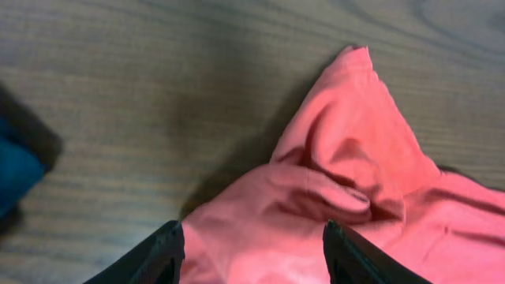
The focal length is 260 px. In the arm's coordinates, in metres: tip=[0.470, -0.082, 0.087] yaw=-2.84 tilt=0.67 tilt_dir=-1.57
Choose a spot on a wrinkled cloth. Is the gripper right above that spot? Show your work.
Wrinkled cloth: pixel (349, 173)
Where the gripper would land: (229, 216)
Error right in the image ~ 0.082 m
Error up in the image ~ 0.027 m
Image right, in the arm's axes = (cos(yaw), sin(yaw)) = (cos(-2.84), sin(-2.84)) = (-0.955, -0.297)
Image up, in the arm's axes = (-sin(yaw), cos(yaw)) = (0.297, -0.955)
Move = error right * image right + error up * image up = 0.082 * (-0.955, -0.297) + 0.027 * (0.297, -0.955) = (-0.070, -0.050) m
Goal = tip + move = (0.470, -0.082) + (-0.070, -0.050) = (0.400, -0.132) m
Length of the move = sqrt((-0.070)**2 + (-0.050)**2) = 0.086 m
Lined up (within 0.02 m)? 0.086 >= 0.02, so no
